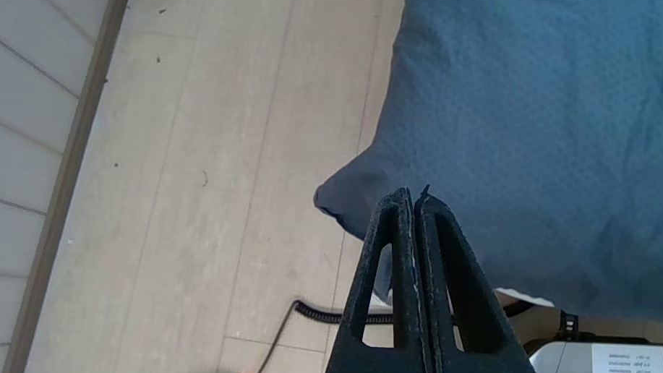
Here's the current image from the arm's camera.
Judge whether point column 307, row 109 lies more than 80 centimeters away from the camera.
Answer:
yes
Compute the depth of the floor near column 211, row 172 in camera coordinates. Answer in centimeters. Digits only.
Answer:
110.6
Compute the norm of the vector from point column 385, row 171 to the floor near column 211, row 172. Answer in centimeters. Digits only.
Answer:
75.1
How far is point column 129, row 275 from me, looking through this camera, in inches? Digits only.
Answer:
42.1
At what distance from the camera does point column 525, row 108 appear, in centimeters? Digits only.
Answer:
35.7
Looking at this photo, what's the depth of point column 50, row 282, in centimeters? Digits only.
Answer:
111.2
